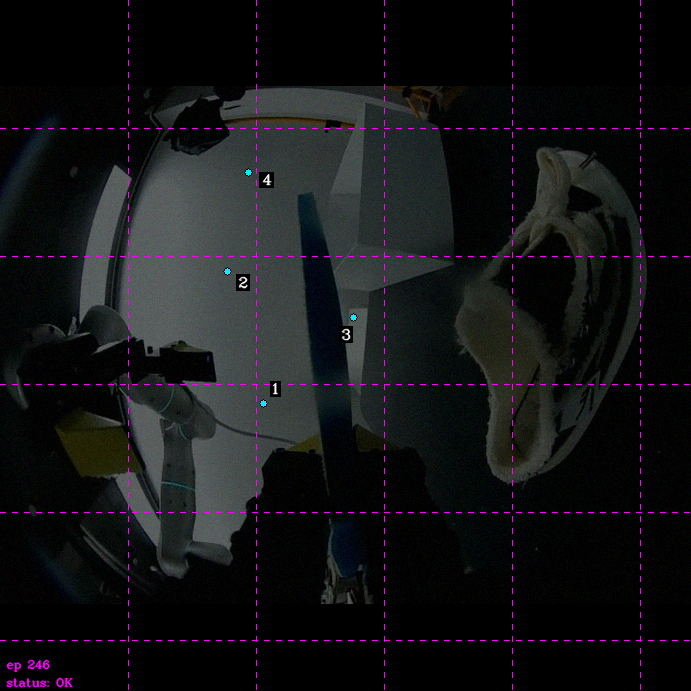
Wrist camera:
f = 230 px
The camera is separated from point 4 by 1.17 m.
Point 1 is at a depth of 1.51 m.
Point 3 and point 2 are 0.87 m apart.
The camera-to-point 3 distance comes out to 1.43 m.
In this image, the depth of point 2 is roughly 1.32 m.
